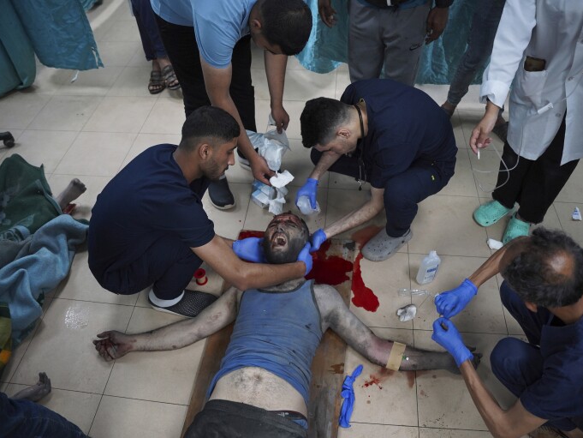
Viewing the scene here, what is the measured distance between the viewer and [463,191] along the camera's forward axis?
2.79 meters

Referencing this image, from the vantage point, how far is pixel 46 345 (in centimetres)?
221

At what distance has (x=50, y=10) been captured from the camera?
11.0 ft

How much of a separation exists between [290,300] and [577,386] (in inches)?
42.4

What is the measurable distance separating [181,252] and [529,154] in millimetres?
1793

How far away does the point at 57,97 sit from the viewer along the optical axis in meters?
3.76

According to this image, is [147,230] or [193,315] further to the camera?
[193,315]

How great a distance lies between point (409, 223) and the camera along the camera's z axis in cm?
234

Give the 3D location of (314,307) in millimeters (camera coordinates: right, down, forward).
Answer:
(104, 394, 1913)

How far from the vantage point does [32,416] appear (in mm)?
1447

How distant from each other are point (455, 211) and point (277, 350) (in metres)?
1.56

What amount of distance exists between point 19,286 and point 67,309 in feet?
0.85

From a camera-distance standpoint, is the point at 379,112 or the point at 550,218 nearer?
the point at 379,112

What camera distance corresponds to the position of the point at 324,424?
185 cm

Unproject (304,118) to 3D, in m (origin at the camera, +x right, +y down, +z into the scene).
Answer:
(0.06, -0.47, 2.00)

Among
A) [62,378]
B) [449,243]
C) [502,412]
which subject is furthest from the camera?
[449,243]

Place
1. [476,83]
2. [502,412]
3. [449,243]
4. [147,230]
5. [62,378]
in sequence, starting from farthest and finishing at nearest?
1. [476,83]
2. [449,243]
3. [62,378]
4. [147,230]
5. [502,412]

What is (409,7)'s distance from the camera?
239 centimetres

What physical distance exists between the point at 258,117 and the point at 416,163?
1.56 metres

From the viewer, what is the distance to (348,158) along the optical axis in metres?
2.50

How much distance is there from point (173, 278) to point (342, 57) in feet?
7.20

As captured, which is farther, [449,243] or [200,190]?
[449,243]

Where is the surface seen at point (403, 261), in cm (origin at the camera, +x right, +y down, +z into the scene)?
(64, 24, 243)
